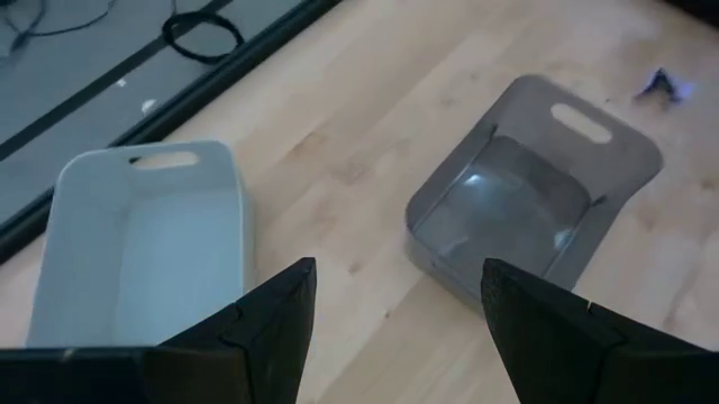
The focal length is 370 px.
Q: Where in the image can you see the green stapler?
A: no green stapler in view
Q: depth from camera for point 333,330
(Unit: meters) Digits only.
A: 0.319
Q: Point to the tabletop.
A: 338,147
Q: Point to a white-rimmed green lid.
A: white-rimmed green lid not found
